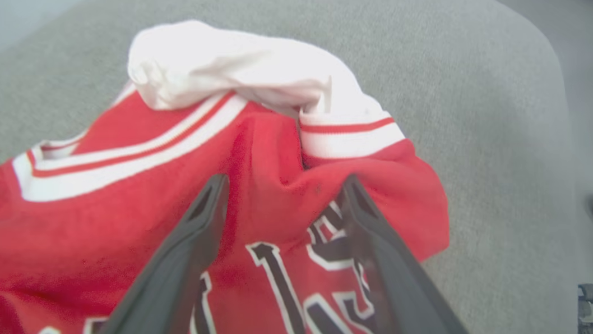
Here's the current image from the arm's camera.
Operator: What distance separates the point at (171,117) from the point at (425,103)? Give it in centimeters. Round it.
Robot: Straight line: 19 centimeters.
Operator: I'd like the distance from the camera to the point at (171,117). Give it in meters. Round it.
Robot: 0.14 meters or so.
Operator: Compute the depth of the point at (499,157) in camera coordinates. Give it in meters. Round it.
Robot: Roughly 0.21 meters.
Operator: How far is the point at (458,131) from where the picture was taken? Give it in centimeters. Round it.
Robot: The camera is 21 centimeters from the point at (458,131).
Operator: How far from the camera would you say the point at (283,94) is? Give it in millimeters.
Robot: That's 132 millimeters.
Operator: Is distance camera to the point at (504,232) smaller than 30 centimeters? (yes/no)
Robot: yes
